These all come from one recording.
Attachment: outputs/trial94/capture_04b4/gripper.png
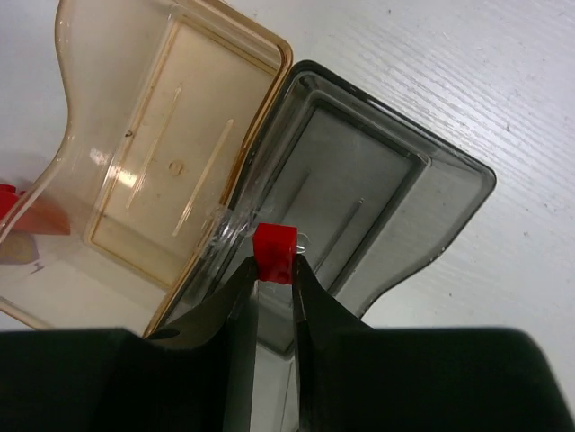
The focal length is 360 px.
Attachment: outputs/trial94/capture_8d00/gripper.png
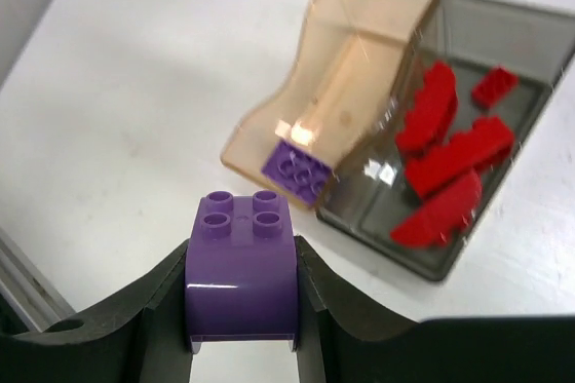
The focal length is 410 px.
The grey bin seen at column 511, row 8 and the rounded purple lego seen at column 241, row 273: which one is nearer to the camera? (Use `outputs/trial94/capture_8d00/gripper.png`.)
rounded purple lego

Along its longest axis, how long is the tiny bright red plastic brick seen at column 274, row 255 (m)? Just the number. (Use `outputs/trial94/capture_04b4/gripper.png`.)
0.024

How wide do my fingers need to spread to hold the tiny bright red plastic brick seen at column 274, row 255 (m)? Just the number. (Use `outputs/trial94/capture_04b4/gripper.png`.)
0.016

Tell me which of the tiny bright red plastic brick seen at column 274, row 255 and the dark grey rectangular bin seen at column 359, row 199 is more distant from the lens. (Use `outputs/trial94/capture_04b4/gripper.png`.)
dark grey rectangular bin

